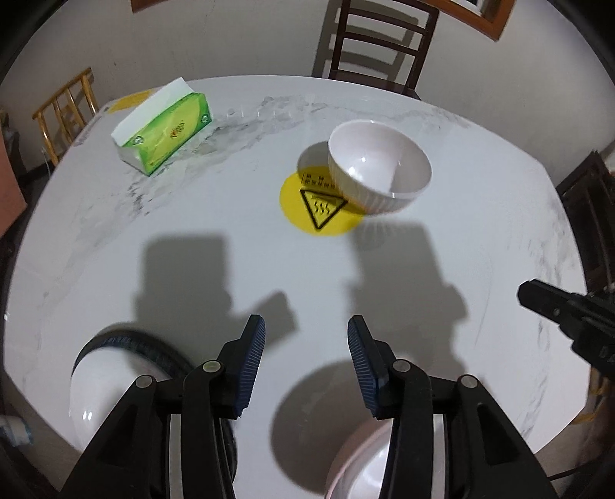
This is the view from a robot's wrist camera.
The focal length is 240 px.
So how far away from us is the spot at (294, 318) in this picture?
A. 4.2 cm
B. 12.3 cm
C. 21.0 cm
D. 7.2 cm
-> C
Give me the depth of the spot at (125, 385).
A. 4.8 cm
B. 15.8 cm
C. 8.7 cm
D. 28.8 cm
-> B
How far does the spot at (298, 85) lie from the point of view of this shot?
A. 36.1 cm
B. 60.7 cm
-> A
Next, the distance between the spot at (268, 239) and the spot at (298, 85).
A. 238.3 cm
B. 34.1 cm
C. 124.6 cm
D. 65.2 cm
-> B
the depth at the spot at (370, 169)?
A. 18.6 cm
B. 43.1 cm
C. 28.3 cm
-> C
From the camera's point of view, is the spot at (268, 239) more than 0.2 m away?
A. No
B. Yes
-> B
